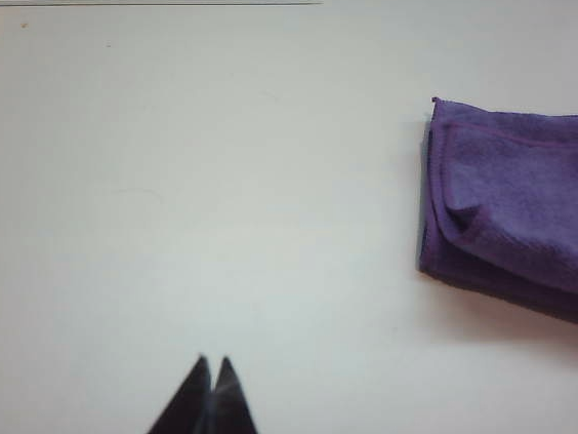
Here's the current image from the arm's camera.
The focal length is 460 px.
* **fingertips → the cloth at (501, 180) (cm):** 24.2
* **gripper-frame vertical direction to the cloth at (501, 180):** down
